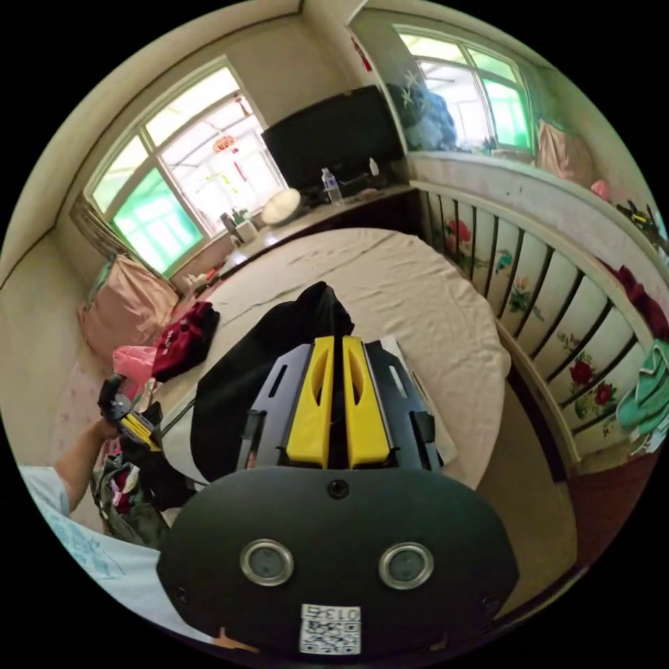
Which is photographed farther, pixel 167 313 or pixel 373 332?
pixel 167 313

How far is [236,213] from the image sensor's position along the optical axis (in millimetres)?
1167

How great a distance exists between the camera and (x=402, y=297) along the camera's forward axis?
42.9cm

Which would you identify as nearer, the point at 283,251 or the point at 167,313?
the point at 283,251

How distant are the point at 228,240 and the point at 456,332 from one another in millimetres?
1713

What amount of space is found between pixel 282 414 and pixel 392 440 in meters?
0.043

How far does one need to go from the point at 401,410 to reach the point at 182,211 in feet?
6.957

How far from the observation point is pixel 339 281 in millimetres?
549

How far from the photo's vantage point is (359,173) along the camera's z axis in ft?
3.254

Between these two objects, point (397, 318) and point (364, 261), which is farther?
point (364, 261)

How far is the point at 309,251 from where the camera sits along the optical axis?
0.754 meters

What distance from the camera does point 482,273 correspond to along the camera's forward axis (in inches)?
28.05

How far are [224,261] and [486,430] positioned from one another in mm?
1700

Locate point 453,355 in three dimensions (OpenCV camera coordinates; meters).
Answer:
(0.206, 0.026, 0.305)

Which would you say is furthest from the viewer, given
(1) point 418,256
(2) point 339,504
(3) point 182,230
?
(3) point 182,230

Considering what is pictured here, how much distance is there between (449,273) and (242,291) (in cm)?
75.9

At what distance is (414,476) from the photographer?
46 mm

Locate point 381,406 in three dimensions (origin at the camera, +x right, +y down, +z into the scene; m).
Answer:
(0.018, 0.027, 0.074)

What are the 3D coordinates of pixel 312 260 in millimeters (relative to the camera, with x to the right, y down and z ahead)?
(-88, -295, 689)

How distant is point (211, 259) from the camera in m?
1.418

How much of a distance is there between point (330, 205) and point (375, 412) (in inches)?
50.78

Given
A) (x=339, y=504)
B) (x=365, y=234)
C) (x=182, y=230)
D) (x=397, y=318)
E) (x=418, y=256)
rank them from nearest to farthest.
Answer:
(x=339, y=504), (x=397, y=318), (x=418, y=256), (x=365, y=234), (x=182, y=230)

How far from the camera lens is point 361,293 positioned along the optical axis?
1.597ft
